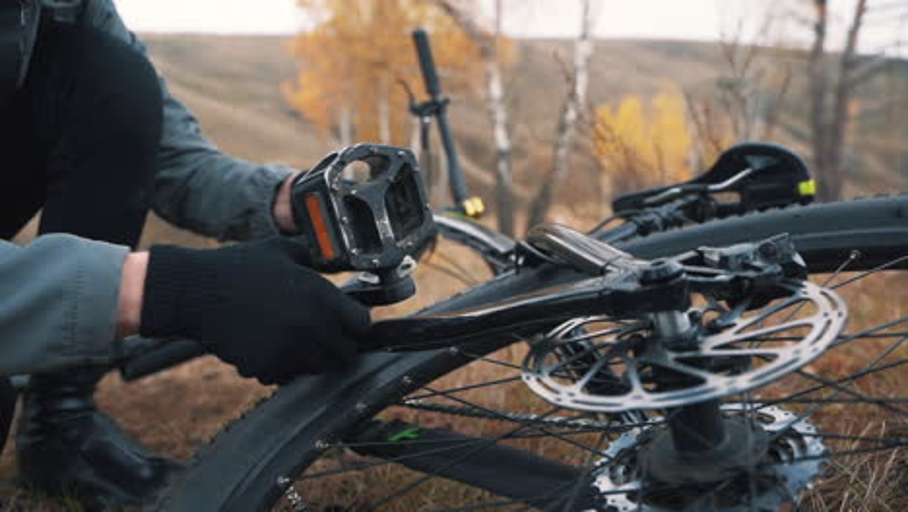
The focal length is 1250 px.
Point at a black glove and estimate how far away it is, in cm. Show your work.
Location: (253, 307)
Edge pixels: (146, 280), (365, 336)
Apparent span = sqrt((365 - 146)^2 + (336 - 280)^2) = 226 px
Actual span ≈ 14.1 cm
Distance from the camera = focal length * actual span / apparent span = 1250 * 14.1 / 226 = 78.0 cm
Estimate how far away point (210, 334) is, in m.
0.78
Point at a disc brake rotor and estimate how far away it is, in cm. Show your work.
Location: (693, 367)
Edge pixels: (526, 383), (844, 320)
Apparent span = sqrt((844 - 526)^2 + (383 - 320)^2) = 324 px
Actual span ≈ 18.2 cm
Distance from the camera = focal length * actual span / apparent span = 1250 * 18.2 / 324 = 70.2 cm
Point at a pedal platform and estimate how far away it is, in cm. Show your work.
Location: (365, 218)
Edge pixels: (344, 150), (394, 301)
Apparent span = sqrt((394 - 344)^2 + (301 - 150)^2) = 159 px
Actual span ≈ 10.4 cm
Distance from the camera = focal length * actual span / apparent span = 1250 * 10.4 / 159 = 81.8 cm
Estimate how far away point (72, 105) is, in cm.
101.6
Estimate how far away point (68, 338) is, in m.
0.77
